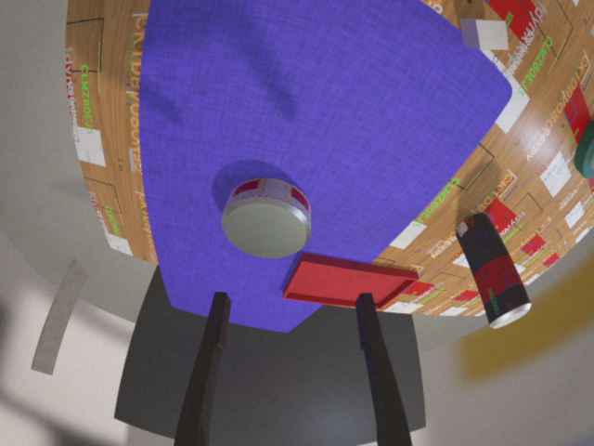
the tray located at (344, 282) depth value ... 33.6 cm
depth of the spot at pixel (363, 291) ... 35.8 cm
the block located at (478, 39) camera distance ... 8.5 cm
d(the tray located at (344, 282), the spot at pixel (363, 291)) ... 4.9 cm
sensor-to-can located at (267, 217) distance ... 19.6 cm
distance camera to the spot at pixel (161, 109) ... 15.5 cm
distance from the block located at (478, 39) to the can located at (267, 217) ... 21.7 cm
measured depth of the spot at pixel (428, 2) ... 8.9 cm
